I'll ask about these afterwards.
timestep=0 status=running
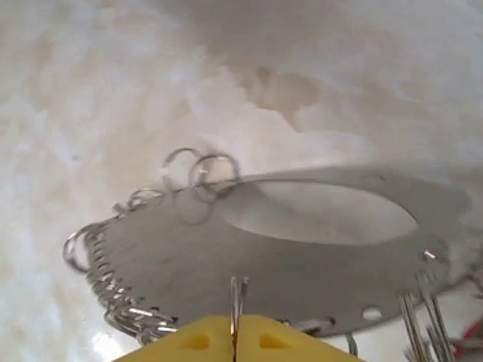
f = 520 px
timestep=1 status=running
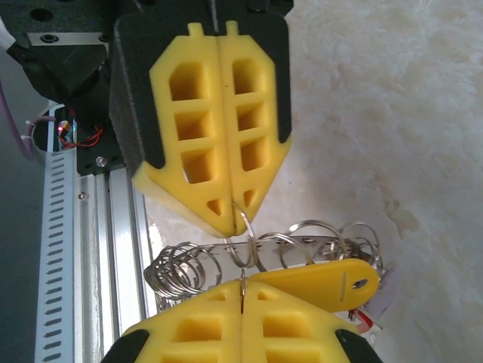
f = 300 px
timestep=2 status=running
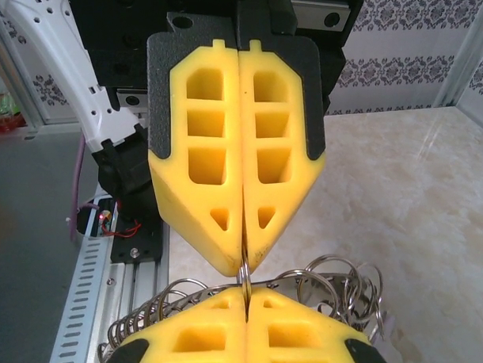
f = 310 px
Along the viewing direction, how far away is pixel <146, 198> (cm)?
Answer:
44.8 centimeters
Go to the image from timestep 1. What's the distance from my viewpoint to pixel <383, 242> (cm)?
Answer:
31.3 centimeters
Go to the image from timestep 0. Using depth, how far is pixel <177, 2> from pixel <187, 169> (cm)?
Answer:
11.2 centimeters
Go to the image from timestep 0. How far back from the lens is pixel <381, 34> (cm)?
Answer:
25.7 centimeters
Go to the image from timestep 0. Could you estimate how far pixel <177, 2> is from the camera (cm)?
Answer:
31.1 centimeters
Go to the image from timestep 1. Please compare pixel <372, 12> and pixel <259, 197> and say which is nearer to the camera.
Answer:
pixel <259, 197>
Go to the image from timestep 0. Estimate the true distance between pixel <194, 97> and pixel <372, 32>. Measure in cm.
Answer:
10.1 centimeters
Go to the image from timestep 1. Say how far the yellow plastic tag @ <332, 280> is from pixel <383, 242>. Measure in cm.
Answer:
25.0 centimeters
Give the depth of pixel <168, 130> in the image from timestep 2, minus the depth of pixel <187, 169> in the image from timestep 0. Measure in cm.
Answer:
-18.6 centimeters
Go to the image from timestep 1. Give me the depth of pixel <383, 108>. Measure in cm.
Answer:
38.9 centimeters
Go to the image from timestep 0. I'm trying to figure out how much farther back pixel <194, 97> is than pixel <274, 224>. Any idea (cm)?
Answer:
3.9 centimeters
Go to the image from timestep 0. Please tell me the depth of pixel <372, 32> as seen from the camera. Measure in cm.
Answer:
25.9 centimeters
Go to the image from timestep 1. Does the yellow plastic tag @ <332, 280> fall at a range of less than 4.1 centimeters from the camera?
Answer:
no
